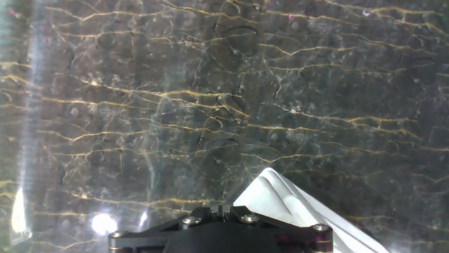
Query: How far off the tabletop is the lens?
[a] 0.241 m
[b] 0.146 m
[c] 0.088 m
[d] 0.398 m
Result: [d]
